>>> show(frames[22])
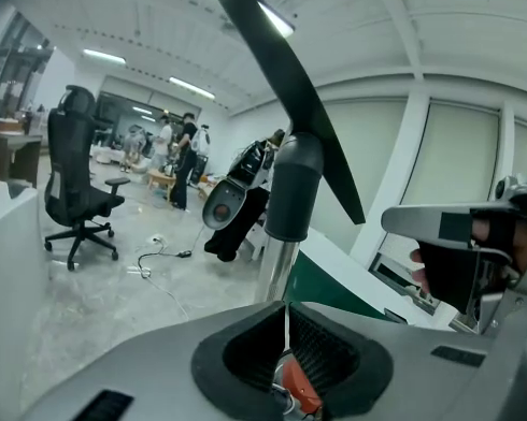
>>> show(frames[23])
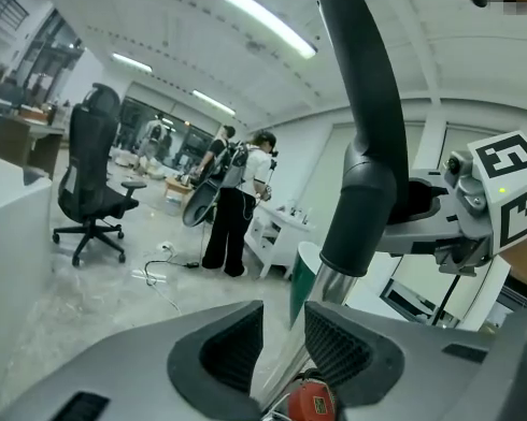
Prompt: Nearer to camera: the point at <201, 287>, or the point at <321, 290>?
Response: The point at <321, 290>

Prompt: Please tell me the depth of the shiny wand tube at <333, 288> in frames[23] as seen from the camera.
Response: ~0.11 metres

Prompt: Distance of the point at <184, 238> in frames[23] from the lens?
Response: ~1.93 metres

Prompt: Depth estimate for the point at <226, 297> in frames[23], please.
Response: ~1.26 metres

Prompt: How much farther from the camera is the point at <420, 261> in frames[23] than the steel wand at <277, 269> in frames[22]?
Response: 0.90 metres

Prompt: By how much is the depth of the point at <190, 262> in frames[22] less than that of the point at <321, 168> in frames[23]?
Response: 1.05 metres

